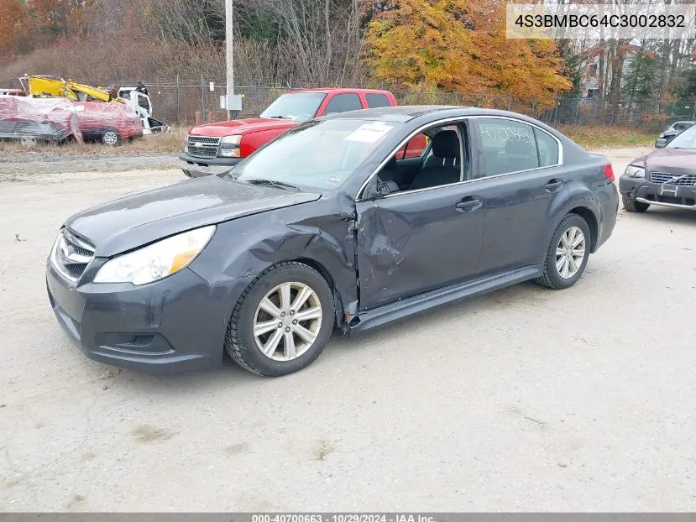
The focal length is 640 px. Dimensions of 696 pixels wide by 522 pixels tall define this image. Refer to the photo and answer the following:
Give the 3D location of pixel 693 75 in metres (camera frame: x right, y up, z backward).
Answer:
(23.41, 12.56, -43.26)

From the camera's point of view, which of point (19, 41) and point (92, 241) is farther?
point (19, 41)

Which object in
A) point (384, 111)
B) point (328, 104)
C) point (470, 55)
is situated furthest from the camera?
point (470, 55)

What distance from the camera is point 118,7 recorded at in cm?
4542

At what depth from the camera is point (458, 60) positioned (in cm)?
2729

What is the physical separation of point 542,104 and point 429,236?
30.8 metres

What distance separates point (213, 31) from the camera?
35.1m

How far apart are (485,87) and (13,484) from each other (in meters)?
29.1

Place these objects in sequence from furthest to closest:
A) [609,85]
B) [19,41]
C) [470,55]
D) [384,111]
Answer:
[19,41] > [609,85] > [470,55] > [384,111]

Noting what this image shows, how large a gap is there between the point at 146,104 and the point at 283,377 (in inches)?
964

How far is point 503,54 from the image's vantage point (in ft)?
96.1

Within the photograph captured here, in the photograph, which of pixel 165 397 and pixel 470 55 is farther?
pixel 470 55

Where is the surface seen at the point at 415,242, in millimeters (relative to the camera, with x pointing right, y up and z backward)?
(465, 125, -4414)

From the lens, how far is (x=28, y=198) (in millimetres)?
10524

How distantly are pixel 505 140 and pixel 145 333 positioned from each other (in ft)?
10.7

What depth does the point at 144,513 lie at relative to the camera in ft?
8.81

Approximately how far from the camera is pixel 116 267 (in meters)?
3.53

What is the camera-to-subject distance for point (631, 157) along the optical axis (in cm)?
2300

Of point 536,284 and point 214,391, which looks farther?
point 536,284

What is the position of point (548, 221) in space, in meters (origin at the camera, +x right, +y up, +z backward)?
(1.69, 0.33, -5.38)

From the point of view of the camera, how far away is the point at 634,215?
32.4ft

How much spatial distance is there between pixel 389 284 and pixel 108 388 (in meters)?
1.89

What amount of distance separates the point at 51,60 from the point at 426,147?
4048 cm
